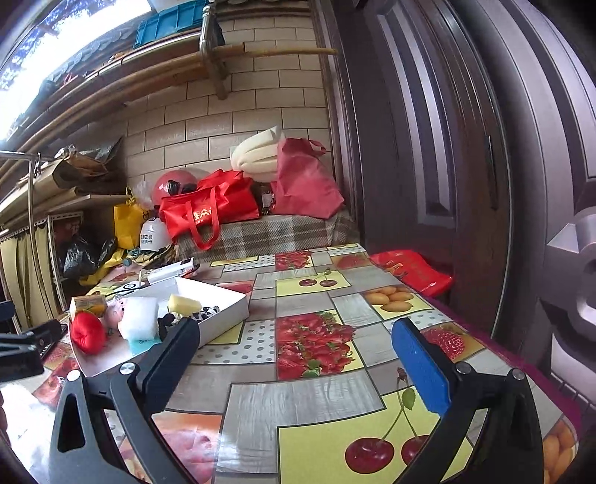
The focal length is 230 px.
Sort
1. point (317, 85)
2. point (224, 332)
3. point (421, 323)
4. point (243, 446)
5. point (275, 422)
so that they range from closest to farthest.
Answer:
1. point (243, 446)
2. point (275, 422)
3. point (421, 323)
4. point (224, 332)
5. point (317, 85)

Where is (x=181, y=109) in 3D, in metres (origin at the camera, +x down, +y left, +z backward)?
(-0.826, 0.654, -1.018)

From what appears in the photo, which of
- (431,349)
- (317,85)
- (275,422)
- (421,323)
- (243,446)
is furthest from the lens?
(317,85)

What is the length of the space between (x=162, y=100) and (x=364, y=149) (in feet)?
3.925

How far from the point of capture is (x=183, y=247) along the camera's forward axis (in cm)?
86.5

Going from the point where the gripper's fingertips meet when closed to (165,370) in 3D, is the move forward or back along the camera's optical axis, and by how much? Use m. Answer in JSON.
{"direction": "back", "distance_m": 0.059}

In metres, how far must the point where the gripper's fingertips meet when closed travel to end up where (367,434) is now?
0.139

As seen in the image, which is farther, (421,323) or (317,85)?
(317,85)

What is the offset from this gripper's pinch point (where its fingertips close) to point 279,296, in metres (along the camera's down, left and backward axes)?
(0.054, 0.033, -0.340)

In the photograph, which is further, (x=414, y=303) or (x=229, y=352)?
(x=414, y=303)

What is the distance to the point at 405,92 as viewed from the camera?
0.668 metres

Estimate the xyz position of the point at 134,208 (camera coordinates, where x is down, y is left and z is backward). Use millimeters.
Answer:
(-218, 791, -916)

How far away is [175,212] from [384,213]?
2.780 feet

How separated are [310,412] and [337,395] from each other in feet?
0.117

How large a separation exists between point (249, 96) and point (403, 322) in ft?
4.450

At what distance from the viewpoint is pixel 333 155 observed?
1.043 meters

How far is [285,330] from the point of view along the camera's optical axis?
1.132 feet

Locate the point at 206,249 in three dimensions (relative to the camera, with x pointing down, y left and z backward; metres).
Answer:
(-0.013, 0.344, -0.841)

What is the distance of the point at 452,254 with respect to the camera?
60.8cm

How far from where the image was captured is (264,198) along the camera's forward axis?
1.024m

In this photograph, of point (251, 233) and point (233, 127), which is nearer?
point (251, 233)

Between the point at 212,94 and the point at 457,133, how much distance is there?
1227 millimetres

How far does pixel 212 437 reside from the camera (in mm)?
152

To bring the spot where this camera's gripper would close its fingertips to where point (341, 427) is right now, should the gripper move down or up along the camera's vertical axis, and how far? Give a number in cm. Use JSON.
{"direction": "down", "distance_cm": 12.3}

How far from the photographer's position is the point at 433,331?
26.7cm

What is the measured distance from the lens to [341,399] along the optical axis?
19.8 cm

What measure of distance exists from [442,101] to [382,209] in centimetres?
50.0
